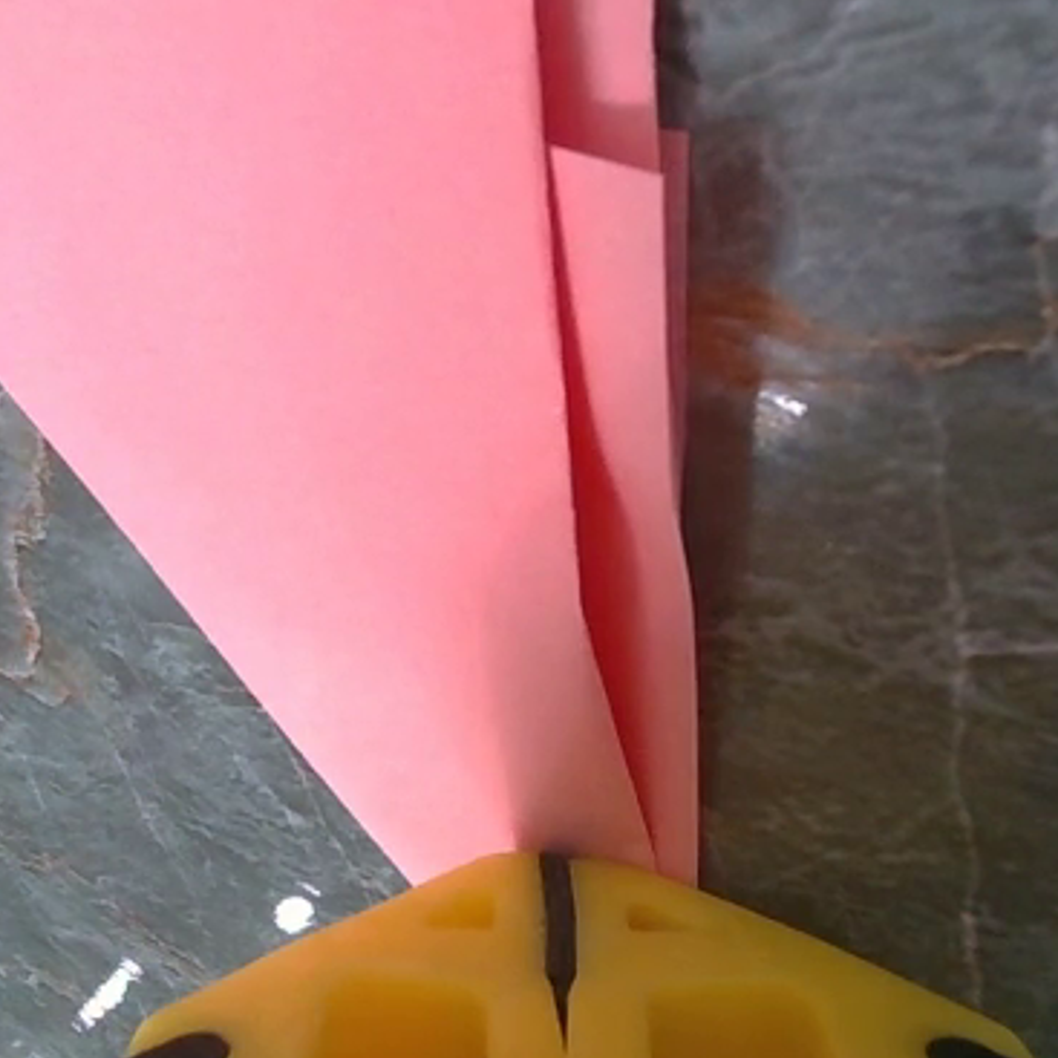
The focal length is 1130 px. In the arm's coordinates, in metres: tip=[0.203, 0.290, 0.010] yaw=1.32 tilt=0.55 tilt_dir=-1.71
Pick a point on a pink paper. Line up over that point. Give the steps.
Pink paper: at (168, 79)
Going straight down, the gripper lands at: (584, 909)
Offset right in the picture ≈ -0.032 m
Offset up in the picture ≈ 0.064 m
Picture right, in the arm's axes = (cos(yaw), sin(yaw)) = (cos(1.32), sin(1.32)) = (0.248, 0.969)
Picture up, in the arm's axes = (-sin(yaw), cos(yaw)) = (-0.969, 0.248)
Move = offset right × picture right + offset up × picture up = -0.032 × (0.248, 0.969) + 0.064 × (-0.969, 0.248) = (-0.070, -0.015) m
Goal = tip + move = (0.203, 0.290) + (-0.070, -0.015) = (0.133, 0.275) m
Length of the move = √((-0.070)² + (-0.015)²) = 0.072 m
Lined up to begin with (within 0.02 m)? 0.072 ≥ 0.02, so no
